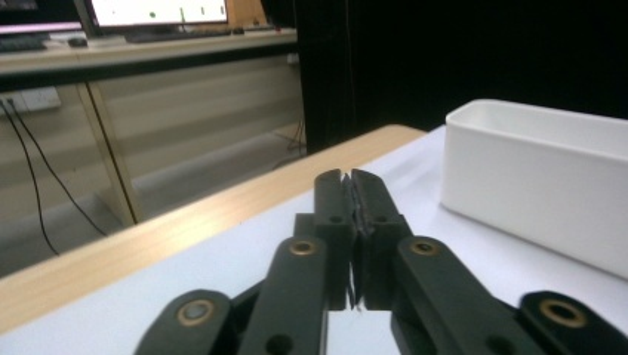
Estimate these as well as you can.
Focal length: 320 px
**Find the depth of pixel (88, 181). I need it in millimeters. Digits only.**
1186

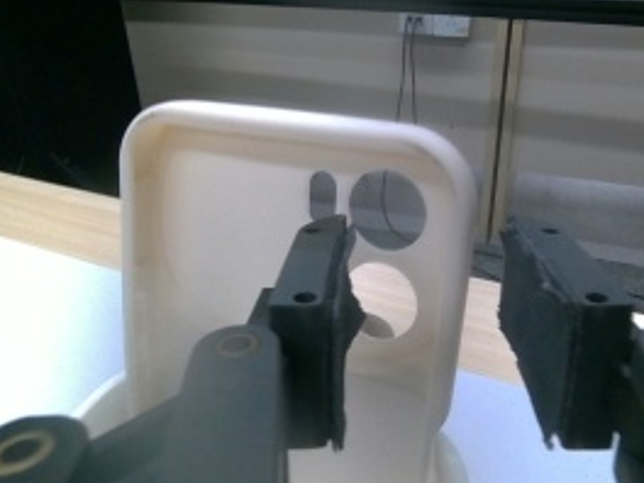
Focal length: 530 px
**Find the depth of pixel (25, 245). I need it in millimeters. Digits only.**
397

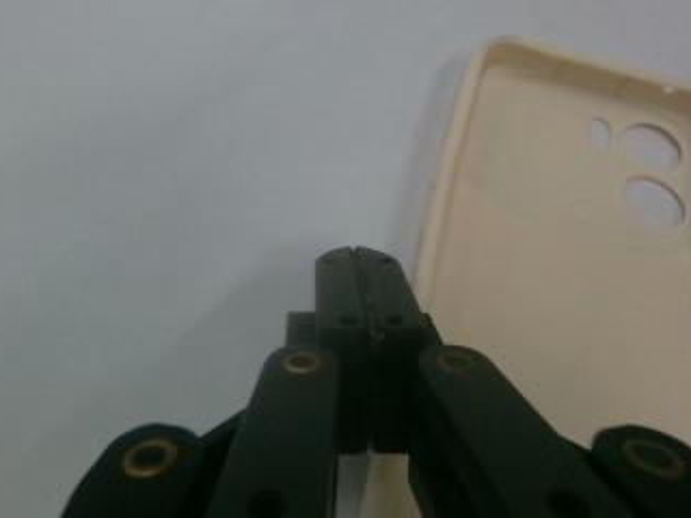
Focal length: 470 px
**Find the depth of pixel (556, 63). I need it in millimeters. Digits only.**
157

